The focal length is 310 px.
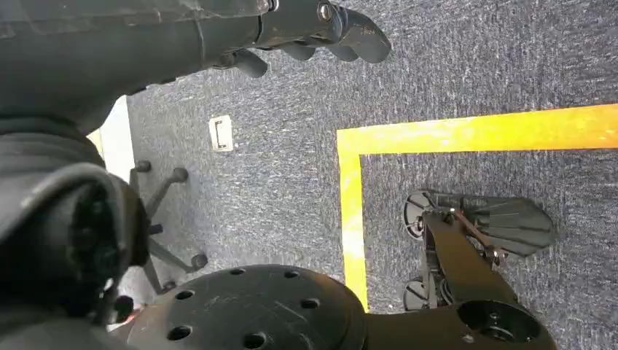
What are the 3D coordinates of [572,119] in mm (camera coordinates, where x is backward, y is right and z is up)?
(-464, 388, 84)

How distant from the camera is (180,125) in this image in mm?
1218

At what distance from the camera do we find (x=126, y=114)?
1531 millimetres

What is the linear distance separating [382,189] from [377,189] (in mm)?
11

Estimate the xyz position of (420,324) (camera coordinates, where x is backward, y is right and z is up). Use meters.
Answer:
(-0.211, 0.073, -0.101)

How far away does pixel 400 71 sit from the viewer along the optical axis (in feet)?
2.059

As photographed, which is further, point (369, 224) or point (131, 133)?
point (131, 133)

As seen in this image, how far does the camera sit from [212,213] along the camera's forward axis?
1.139 meters

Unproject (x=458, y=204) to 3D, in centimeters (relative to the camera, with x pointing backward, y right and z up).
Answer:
(-56.8, 26.2, -5.2)

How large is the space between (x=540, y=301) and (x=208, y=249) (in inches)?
40.57

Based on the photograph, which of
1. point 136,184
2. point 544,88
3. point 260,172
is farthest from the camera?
point 136,184

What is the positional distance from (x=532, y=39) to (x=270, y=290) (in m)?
0.557

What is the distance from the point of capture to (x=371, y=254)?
0.720 m

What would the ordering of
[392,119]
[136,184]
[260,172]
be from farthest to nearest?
1. [136,184]
2. [260,172]
3. [392,119]

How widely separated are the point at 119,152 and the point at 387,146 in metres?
1.418

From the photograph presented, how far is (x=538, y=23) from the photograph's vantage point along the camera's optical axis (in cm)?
47.6

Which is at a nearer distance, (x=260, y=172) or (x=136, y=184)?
(x=260, y=172)

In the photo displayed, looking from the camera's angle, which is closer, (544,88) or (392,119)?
(544,88)

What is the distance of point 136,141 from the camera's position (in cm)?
148.5

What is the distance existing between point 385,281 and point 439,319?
1.678ft

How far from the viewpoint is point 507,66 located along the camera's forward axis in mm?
509

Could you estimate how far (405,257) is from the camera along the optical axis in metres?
0.665

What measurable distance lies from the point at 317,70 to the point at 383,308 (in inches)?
22.97
